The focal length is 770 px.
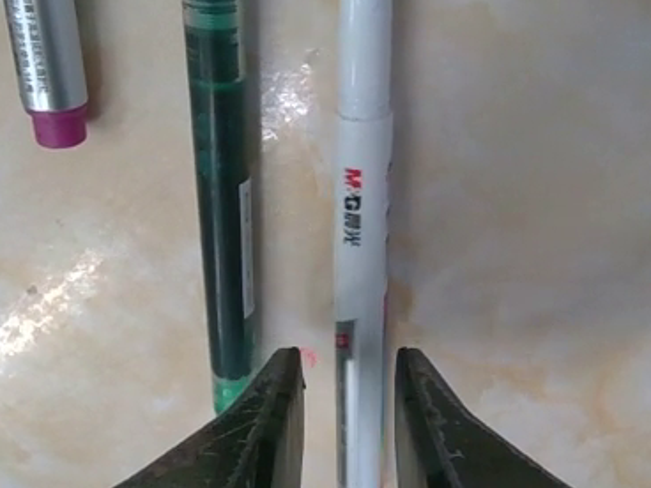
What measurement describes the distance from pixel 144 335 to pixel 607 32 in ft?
0.367

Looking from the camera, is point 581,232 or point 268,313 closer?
point 581,232

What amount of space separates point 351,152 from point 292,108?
14mm

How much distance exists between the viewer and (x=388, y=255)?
149 mm

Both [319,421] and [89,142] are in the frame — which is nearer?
[89,142]

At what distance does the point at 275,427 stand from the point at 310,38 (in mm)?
64

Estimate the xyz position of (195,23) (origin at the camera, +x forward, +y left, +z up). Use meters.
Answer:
(0.121, 0.020, 0.034)

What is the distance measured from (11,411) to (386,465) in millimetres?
92

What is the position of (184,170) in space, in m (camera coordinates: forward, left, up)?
(0.146, 0.026, 0.014)

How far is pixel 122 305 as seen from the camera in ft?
0.545

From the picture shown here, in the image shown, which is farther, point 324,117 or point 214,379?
point 214,379

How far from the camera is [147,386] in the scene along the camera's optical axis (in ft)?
0.585

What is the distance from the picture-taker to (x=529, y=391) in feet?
0.533

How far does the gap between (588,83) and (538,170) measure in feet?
0.058

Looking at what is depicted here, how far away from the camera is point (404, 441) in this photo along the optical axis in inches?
5.46

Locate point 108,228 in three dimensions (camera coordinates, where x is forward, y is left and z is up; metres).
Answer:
(0.156, 0.043, 0.003)

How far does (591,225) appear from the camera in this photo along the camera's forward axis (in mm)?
139

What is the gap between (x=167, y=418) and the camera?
18.3 cm

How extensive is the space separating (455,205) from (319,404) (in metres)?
0.060

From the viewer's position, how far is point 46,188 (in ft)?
0.502

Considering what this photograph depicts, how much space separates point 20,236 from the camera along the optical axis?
0.526ft
